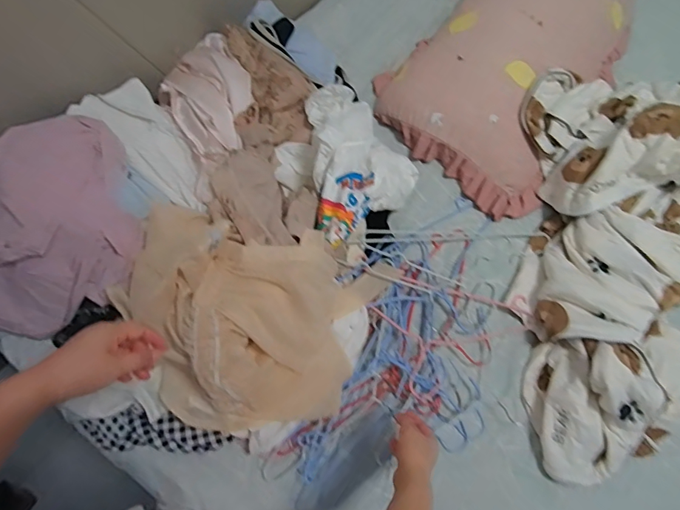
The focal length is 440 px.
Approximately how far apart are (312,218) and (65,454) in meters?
1.106

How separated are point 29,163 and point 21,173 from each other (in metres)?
0.021

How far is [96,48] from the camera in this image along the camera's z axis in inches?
40.02

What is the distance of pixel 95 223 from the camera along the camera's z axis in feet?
2.484

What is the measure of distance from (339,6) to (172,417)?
1001mm

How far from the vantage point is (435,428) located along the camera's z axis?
76.9cm

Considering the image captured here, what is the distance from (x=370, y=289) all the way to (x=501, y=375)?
0.296m

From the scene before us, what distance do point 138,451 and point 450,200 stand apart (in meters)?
0.763

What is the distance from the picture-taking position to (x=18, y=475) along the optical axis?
1313mm

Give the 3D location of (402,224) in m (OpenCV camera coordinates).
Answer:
(0.133, -0.063, 0.909)

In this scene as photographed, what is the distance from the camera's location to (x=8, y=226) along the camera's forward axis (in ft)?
2.434

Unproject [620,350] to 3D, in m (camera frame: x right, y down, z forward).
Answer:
(0.483, 0.164, 0.709)

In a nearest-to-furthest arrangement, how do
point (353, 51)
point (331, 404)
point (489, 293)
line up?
point (331, 404)
point (489, 293)
point (353, 51)

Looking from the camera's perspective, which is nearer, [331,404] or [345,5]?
[331,404]

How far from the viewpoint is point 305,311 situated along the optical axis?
0.717 m

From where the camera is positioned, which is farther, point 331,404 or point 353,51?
point 353,51

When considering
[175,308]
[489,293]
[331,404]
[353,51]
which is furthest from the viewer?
[353,51]

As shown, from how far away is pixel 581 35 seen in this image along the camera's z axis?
957 mm

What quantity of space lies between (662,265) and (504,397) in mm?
372

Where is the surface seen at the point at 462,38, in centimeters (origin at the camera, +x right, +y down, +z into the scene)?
(26.9, -47.1, 92.7)

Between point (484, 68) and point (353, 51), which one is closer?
point (484, 68)

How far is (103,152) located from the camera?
767 mm

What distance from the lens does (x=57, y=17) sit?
0.898 meters
